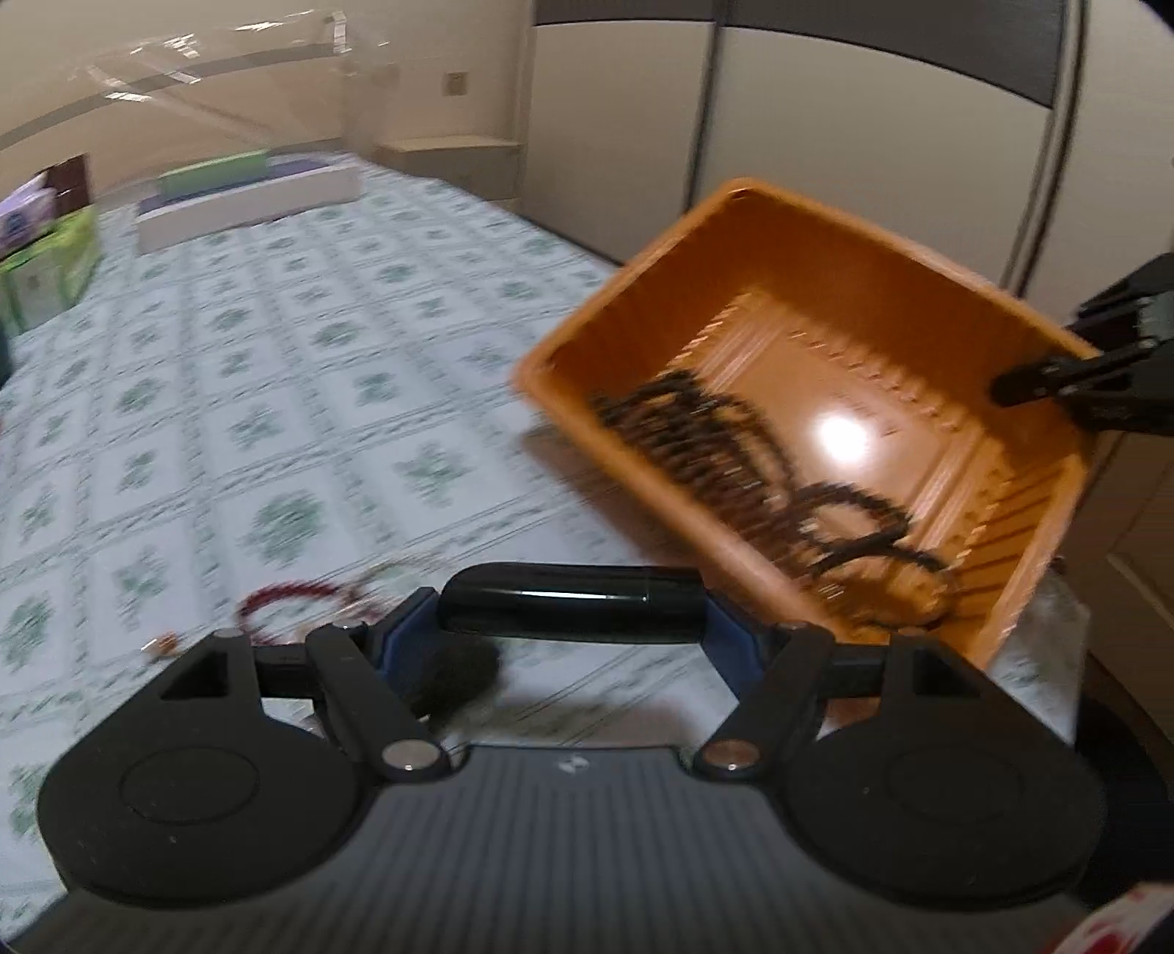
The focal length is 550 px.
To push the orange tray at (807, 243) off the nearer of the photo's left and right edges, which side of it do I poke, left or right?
Left

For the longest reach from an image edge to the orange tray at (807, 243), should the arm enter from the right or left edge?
Left

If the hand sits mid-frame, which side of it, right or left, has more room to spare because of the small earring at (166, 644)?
Right

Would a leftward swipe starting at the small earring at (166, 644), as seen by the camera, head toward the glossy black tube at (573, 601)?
No

